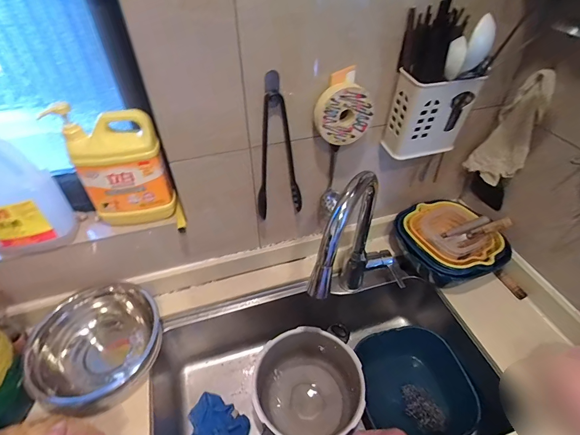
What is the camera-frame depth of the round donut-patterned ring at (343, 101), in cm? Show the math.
Opposite edges: (344, 68), (343, 145)
Actual size across the line of sight: about 13.8 cm
Size in pixels = sqrt((344 - 343)^2 + (145 - 68)^2) = 77 px
Focal length: about 330 px
Depth = focal length * actual size / size in pixels = 330 * 13.8 / 77 = 59.1 cm
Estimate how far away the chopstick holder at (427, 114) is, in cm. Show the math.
Opposite edges: (382, 147), (487, 77)
Actual size across the line of sight: about 23.9 cm
Size in pixels = sqrt((487 - 382)^2 + (147 - 77)^2) = 126 px
Depth = focal length * actual size / size in pixels = 330 * 23.9 / 126 = 62.6 cm
